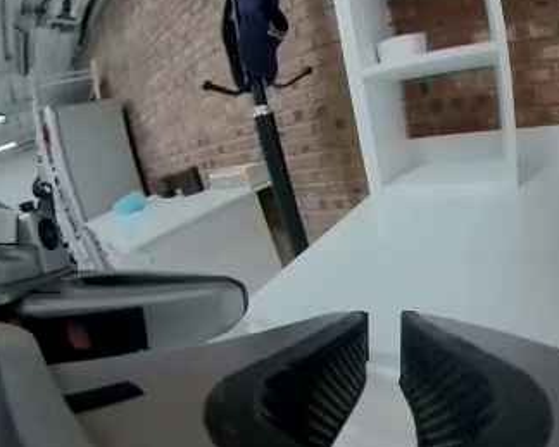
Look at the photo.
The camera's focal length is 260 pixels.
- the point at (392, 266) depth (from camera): 29.4cm
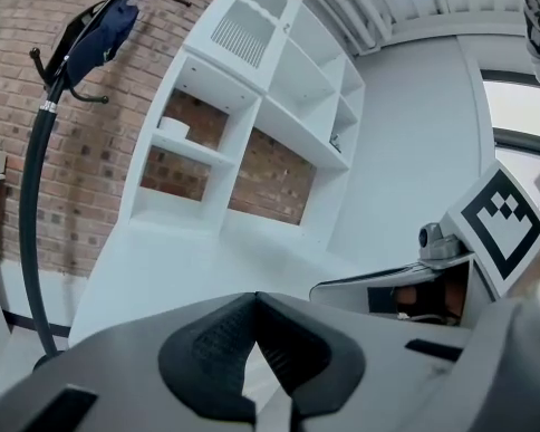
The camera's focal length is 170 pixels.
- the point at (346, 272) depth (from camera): 66.3cm
